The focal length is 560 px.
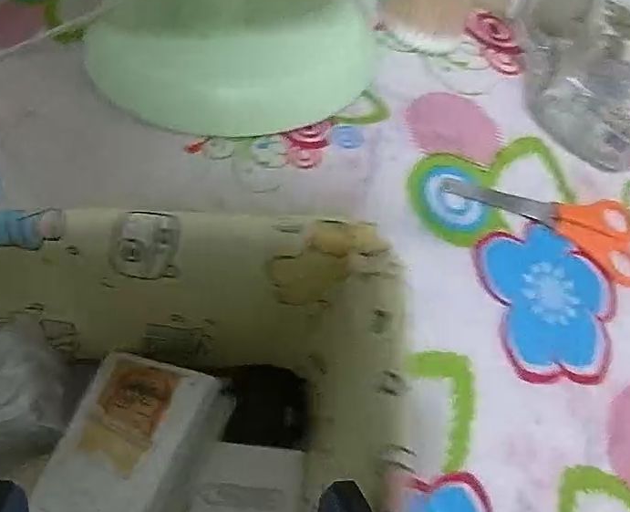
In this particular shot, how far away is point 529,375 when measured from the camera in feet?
0.792

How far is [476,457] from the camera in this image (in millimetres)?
219

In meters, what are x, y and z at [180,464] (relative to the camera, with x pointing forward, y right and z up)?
(0.155, -0.039, -0.062)

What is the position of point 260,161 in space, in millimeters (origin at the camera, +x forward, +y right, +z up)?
(277, -26, 47)

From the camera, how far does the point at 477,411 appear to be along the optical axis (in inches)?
9.02

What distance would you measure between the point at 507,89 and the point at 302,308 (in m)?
0.252

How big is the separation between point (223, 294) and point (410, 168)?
0.166m

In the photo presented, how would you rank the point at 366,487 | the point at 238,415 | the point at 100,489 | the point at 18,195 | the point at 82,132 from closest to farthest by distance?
1. the point at 366,487
2. the point at 100,489
3. the point at 238,415
4. the point at 18,195
5. the point at 82,132

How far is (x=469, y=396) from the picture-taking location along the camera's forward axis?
23.2 centimetres

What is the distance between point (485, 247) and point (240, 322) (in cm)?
15.3

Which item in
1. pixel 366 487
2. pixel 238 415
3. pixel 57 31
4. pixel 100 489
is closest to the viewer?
pixel 366 487

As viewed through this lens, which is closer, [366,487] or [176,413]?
[366,487]

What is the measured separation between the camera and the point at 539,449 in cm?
22.5

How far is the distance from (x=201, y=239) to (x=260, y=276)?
0.019 metres

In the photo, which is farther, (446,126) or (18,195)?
(446,126)

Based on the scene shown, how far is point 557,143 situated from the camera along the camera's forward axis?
321 mm

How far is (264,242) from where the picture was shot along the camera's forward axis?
139 mm

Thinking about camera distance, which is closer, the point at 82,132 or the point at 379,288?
the point at 379,288

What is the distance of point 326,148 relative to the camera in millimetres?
287

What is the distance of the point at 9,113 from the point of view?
0.910ft

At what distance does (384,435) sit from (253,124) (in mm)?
199

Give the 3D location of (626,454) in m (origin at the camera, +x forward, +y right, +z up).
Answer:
(0.230, 0.157, -0.085)

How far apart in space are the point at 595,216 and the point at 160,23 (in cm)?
26.6
